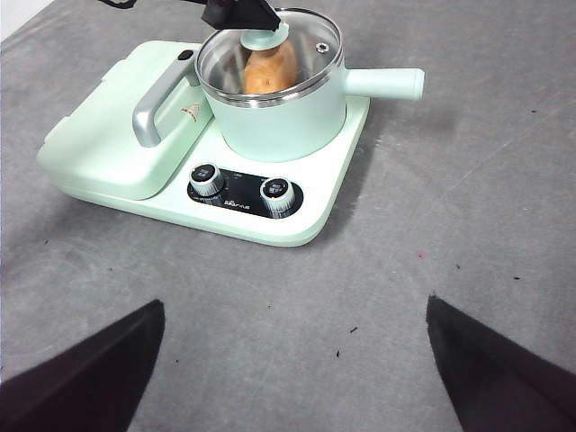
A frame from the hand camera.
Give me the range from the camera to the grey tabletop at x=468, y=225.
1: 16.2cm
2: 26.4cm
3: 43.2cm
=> 3
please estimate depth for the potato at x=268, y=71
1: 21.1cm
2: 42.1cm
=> 2
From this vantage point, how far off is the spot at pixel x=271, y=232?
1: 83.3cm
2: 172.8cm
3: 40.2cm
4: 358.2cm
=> 3
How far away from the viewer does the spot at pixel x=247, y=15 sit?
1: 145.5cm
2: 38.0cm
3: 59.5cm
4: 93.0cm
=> 2
